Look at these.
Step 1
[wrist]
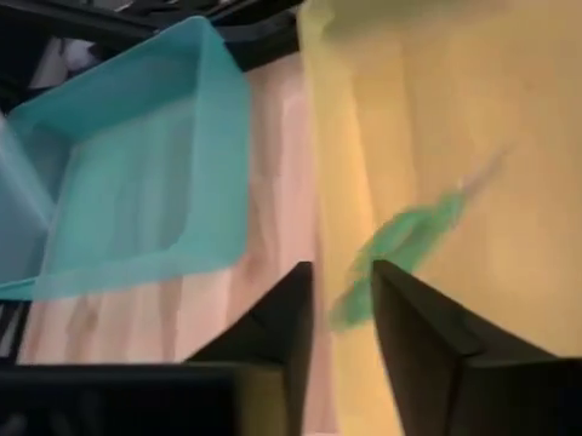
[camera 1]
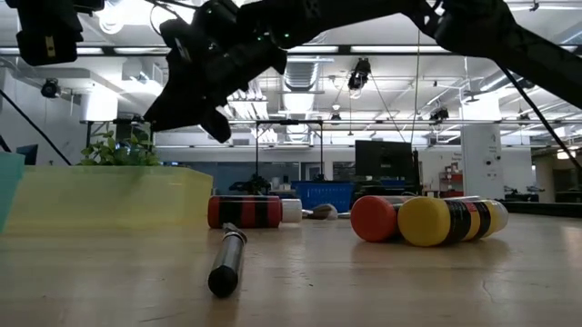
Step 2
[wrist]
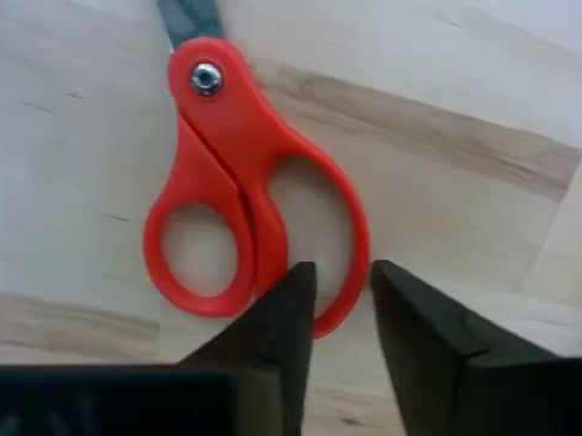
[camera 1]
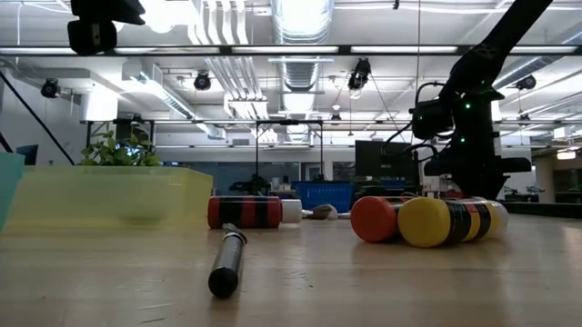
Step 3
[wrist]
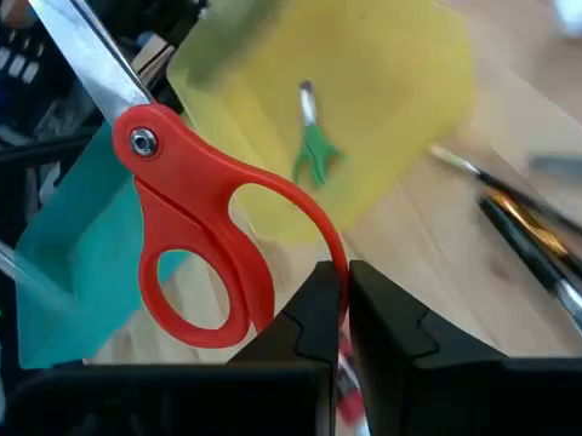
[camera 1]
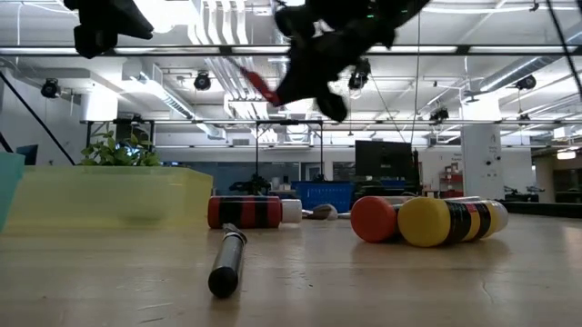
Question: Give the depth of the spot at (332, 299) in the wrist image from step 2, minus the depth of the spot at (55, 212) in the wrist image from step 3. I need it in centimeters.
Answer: -42.2 cm

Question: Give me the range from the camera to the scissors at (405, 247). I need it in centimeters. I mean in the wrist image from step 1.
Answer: 22.2 cm

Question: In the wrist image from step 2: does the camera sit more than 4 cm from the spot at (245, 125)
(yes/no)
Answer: yes

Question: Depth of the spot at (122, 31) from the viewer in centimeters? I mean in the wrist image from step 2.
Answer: 7.9 cm

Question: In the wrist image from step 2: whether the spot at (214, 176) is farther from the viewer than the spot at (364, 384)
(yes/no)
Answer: no

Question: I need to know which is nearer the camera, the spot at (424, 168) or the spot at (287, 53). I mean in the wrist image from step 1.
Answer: the spot at (424, 168)

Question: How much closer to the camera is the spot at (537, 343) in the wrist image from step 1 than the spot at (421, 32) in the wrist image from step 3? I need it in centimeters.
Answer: 12.4 cm

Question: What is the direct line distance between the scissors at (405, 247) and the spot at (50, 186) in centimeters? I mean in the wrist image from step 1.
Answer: 37.4 cm

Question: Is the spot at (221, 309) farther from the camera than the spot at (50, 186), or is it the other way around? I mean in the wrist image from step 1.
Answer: the spot at (50, 186)

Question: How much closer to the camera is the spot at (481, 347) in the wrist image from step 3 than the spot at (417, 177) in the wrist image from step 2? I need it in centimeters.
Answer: 2.9 cm

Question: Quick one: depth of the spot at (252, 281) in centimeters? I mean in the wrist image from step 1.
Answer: 27.4 cm

